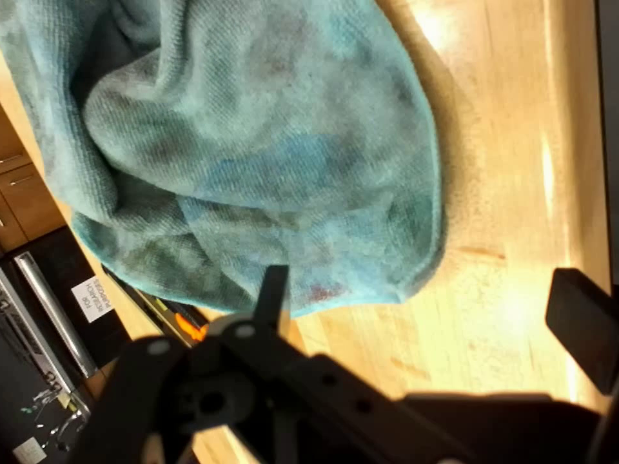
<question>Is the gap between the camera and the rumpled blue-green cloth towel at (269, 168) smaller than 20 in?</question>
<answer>Yes</answer>
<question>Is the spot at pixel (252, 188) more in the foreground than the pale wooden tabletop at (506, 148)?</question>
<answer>No</answer>
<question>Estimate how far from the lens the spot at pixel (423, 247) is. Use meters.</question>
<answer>0.198 m</answer>
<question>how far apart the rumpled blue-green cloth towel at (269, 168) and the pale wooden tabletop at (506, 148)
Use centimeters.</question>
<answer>10.5 cm</answer>
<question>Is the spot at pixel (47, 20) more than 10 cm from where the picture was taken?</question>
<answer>Yes</answer>
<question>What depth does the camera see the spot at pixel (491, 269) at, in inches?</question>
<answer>7.5 in</answer>
